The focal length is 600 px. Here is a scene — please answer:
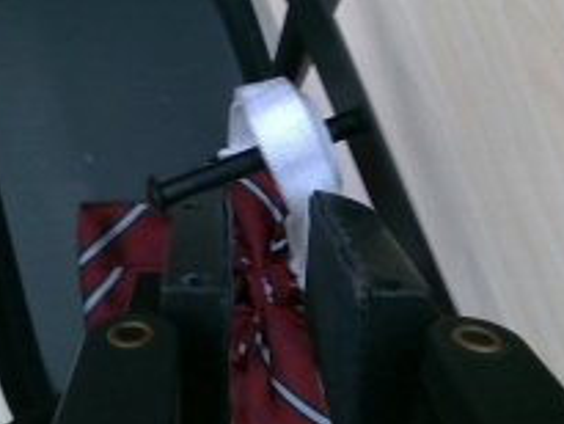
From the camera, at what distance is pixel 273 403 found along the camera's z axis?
9.79 inches

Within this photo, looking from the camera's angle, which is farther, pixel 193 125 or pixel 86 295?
pixel 193 125

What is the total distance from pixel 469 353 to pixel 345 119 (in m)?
0.05

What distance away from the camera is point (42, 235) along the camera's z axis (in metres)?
0.28

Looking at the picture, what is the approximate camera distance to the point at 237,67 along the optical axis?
299 mm

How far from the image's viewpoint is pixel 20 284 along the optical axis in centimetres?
27.5

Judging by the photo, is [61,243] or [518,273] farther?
[518,273]

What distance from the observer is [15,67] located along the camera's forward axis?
0.28 m

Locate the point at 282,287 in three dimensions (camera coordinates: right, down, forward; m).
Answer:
(-0.001, 0.031, 0.252)

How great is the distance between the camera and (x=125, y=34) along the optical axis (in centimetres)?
29.3

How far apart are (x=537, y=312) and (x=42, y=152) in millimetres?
254

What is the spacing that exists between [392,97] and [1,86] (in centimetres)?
19.7

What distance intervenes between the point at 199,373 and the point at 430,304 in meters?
0.03

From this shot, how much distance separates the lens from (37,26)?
0.945 ft

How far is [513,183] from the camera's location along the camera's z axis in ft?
1.03

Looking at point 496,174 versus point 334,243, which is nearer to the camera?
point 334,243

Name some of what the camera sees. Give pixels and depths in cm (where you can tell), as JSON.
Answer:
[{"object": "white strap", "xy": [290, 144]}, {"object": "red tie", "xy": [259, 348]}, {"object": "thin post", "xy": [323, 17], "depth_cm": 10.5}]

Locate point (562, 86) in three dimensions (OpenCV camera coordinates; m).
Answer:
(0.142, -0.065, 0.324)
